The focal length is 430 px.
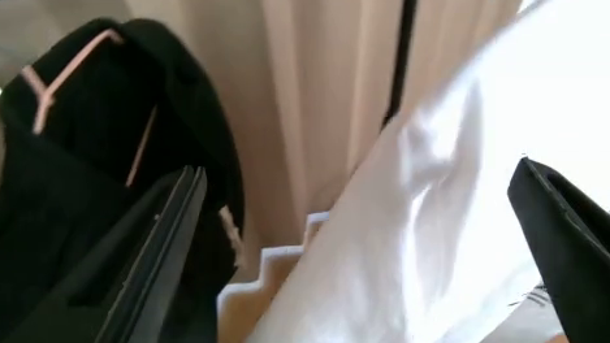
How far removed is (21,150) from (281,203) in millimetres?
924

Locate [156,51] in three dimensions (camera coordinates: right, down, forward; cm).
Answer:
(-13.9, -11.3, 41.3)

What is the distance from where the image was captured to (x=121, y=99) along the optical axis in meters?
0.413

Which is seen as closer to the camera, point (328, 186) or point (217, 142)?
point (217, 142)

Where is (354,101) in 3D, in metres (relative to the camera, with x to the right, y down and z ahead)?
(0.122, -0.168, 1.033)

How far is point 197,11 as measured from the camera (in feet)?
2.214

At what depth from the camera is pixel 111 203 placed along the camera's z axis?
0.297 m

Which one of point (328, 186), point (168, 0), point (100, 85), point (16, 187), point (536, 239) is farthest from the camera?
point (328, 186)

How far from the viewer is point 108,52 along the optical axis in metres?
0.390

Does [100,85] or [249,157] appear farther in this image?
[249,157]

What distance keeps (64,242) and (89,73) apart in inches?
6.37

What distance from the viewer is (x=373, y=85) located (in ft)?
3.375

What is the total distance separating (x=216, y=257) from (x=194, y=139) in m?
0.138

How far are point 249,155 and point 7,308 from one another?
28.38 inches

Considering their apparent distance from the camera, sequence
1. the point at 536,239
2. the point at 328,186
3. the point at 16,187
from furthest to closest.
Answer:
the point at 328,186, the point at 16,187, the point at 536,239

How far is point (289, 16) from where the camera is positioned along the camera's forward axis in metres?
0.773

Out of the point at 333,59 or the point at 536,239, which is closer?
the point at 536,239

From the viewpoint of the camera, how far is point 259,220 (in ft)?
3.838

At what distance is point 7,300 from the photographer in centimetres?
25.7

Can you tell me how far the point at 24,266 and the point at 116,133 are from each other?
0.172 metres

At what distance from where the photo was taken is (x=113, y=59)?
1.309 ft

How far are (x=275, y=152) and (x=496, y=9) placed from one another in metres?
0.680

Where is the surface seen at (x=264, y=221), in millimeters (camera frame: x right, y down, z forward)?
(-110, 140, 1187)
